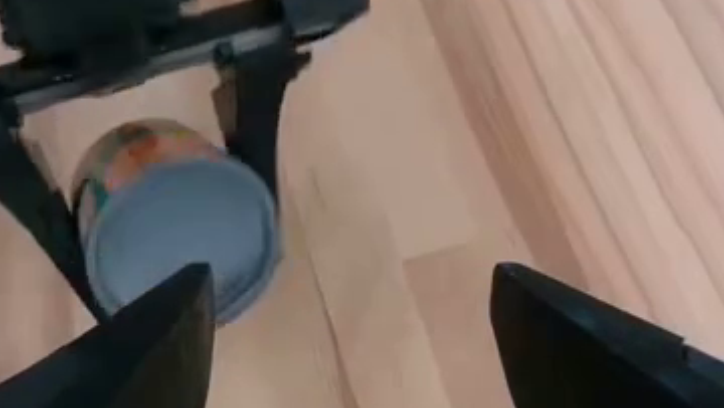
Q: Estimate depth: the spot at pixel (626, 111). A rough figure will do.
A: It's about 16 inches away.
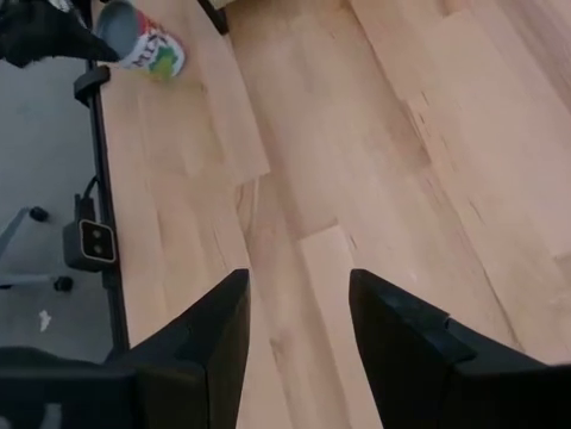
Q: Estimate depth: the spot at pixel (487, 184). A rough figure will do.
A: It's about 13 inches away.
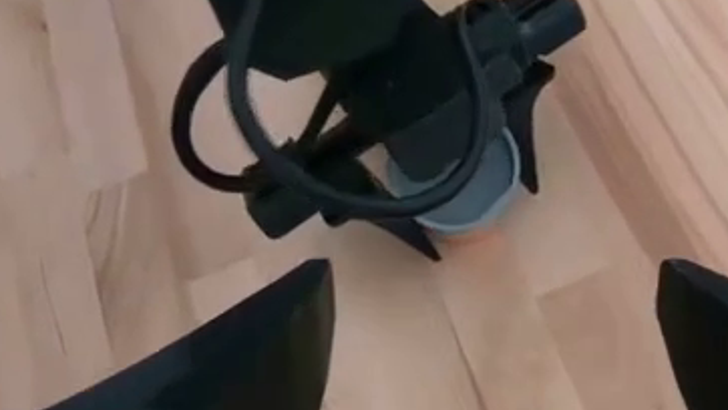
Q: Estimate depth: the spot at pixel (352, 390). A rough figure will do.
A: It's about 14 inches away.
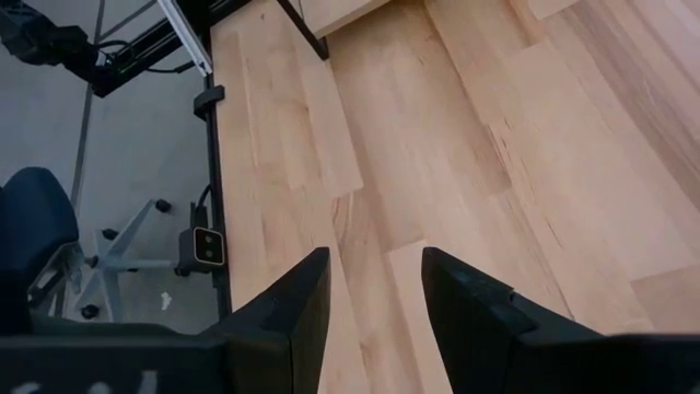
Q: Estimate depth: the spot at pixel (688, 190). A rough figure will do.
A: It's about 11 inches away.
